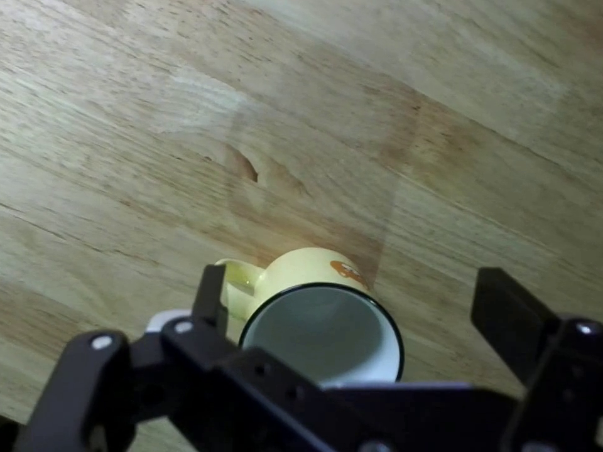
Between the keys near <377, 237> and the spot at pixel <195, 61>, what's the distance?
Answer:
I can't spot any keys.
distance from the cup near <295, 269> to the spot at pixel <432, 156>?
Answer:
~0.125 m.
Give me the range from the camera to the spot at pixel <126, 330>.
Answer:
~0.349 m.
